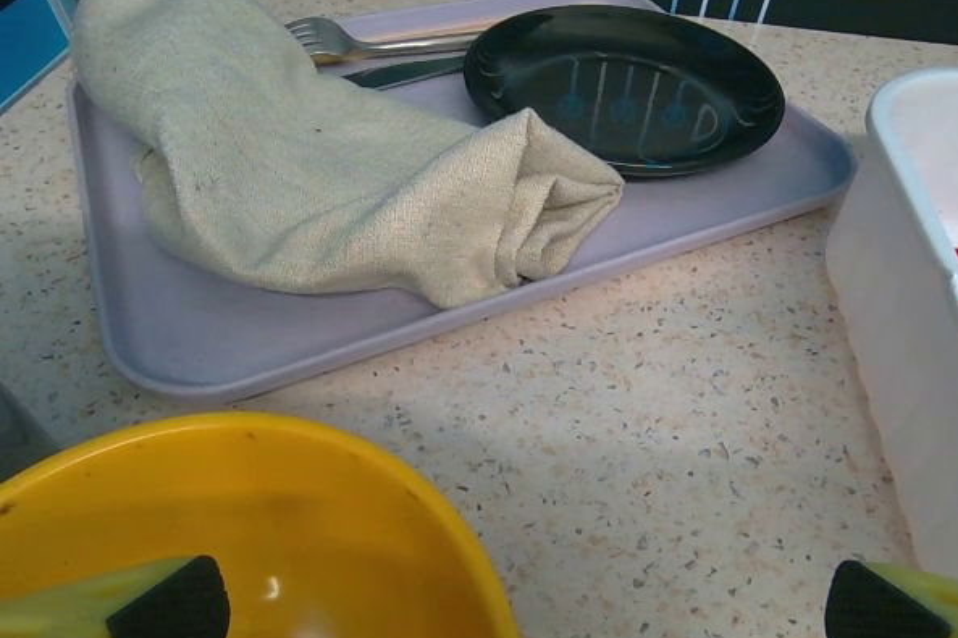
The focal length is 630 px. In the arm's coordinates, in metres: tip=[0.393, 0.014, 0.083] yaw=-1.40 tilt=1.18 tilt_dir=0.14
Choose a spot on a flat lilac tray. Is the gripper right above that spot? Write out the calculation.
Flat lilac tray: pixel (212, 323)
Spot straight below the gripper: (519, 623)
Offset right in the image ≈ -0.101 m
Offset up in the image ≈ 0.110 m
Image right, in the arm's axes = (cos(yaw), sin(yaw)) = (cos(-1.40), sin(-1.40)) = (0.170, -0.985)
Image up, in the arm's axes = (-sin(yaw), cos(yaw)) = (0.985, 0.170)
Move = offset right × image right + offset up × image up = -0.101 × (0.170, -0.985) + 0.110 × (0.985, 0.170) = (0.091, 0.118) m
Target = tip + move = (0.393, 0.014) + (0.091, 0.118) = (0.484, 0.132) m
Distance to move = √(0.091² + 0.118²) = 0.149 m
Lined up (within 0.02 m)? 0.149 ≥ 0.02, so no
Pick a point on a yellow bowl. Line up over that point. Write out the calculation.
Yellow bowl: pixel (277, 561)
Spot straight below the gripper: (519, 623)
Offset right in the image ≈ -0.054 m
Offset up in the image ≈ 0.023 m
Image right, in the arm's axes = (cos(yaw), sin(yaw)) = (cos(-1.40), sin(-1.40)) = (0.170, -0.985)
Image up, in the arm's axes = (-sin(yaw), cos(yaw)) = (0.985, 0.170)
Move = offset right × image right + offset up × image up = -0.054 × (0.170, -0.985) + 0.023 × (0.985, 0.170) = (0.013, 0.057) m
Target = tip + move = (0.393, 0.014) + (0.013, 0.057) = (0.406, 0.071) m
Distance to move = √(0.013² + 0.057²) = 0.058 m
Lined up before the move (within 0.02 m)? 0.058 ≥ 0.02, so no
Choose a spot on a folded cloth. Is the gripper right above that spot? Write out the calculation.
Folded cloth: pixel (325, 172)
Spot straight below the gripper: (519, 623)
Offset right in the image ≈ -0.074 m
Offset up in the image ≈ 0.172 m
Image right, in the arm's axes = (cos(yaw), sin(yaw)) = (cos(-1.40), sin(-1.40)) = (0.170, -0.985)
Image up, in the arm's axes = (-sin(yaw), cos(yaw)) = (0.985, 0.170)
Move = offset right × image right + offset up × image up = -0.074 × (0.170, -0.985) + 0.172 × (0.985, 0.170) = (0.157, 0.102) m
Target = tip + move = (0.393, 0.014) + (0.157, 0.102) = (0.550, 0.116) m
Distance to move = √(0.157² + 0.102²) = 0.187 m
Lined up (within 0.02 m)? 0.187 ≥ 0.02, so no
